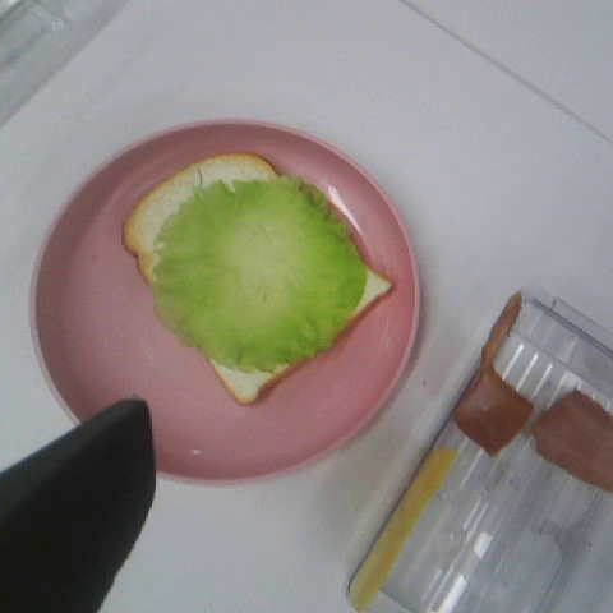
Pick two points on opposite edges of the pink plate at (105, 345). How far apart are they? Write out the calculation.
Actual span ≈ 20.0 cm
Opposite edges: (72, 198), (386, 399)
Span in the image = √((386 − 72)² + (399 − 198)²) = 373 px
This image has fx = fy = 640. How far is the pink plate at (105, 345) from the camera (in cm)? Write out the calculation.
Depth = focal length × actual span / span in the image = 640 × 20.0 / 373 = 34.3 cm
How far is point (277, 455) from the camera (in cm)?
34.8
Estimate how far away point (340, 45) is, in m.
0.432
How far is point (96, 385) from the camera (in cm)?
34.2
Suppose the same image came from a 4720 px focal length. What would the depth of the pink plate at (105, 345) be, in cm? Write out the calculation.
Depth = focal length × actual span / span in the image = 4720 × 20.0 / 373 = 253.1 cm
